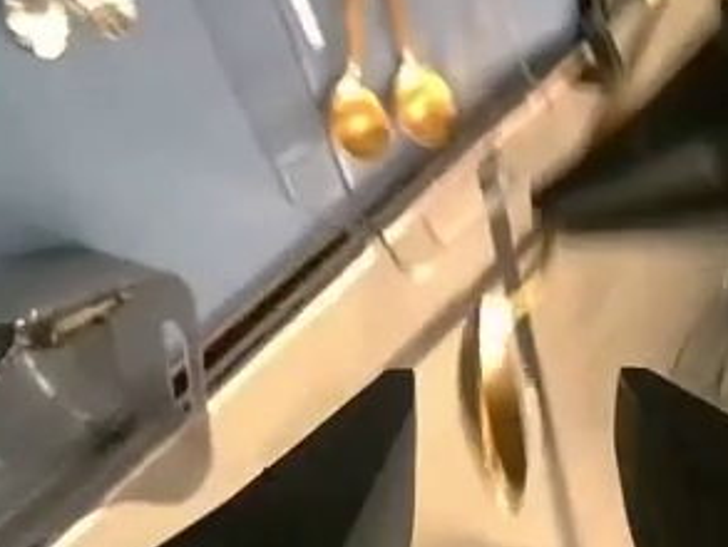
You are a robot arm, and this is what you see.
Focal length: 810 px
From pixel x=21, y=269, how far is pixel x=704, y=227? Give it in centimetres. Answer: Best guess: 32.8 cm.
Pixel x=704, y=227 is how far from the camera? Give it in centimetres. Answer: About 21.7 cm.
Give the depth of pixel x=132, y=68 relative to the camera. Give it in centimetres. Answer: Close to 44.8 cm.
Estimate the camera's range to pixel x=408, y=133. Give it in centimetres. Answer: It's 58.0 cm away.
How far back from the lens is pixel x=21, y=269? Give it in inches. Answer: Roughly 16.4 in from the viewpoint.
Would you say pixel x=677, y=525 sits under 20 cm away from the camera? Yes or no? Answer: yes
